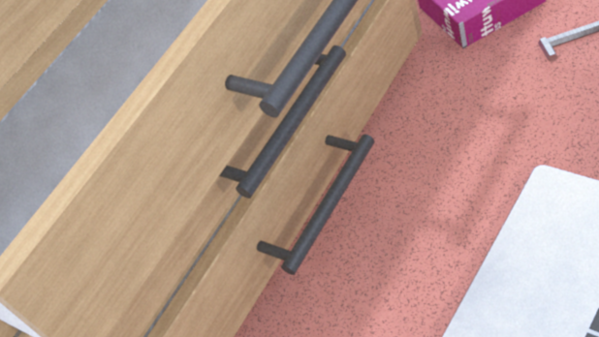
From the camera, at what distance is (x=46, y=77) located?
19.47 inches

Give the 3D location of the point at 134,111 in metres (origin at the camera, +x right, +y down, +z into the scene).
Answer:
(-0.072, -0.025, 0.346)

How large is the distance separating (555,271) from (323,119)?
195mm

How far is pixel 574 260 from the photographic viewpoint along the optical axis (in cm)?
52.5

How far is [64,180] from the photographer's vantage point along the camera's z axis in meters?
0.332

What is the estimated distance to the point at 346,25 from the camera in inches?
22.79

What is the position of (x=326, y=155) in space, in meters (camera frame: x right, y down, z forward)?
(0.020, -0.010, 0.601)

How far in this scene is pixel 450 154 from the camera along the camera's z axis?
624 mm

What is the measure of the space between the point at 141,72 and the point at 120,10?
68mm

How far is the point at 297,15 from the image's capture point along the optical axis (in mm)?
427

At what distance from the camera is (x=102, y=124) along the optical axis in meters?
0.453

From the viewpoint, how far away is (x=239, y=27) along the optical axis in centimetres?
38.9

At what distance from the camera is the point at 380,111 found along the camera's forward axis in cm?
67.3

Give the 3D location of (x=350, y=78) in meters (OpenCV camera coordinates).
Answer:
(0.039, -0.068, 0.603)
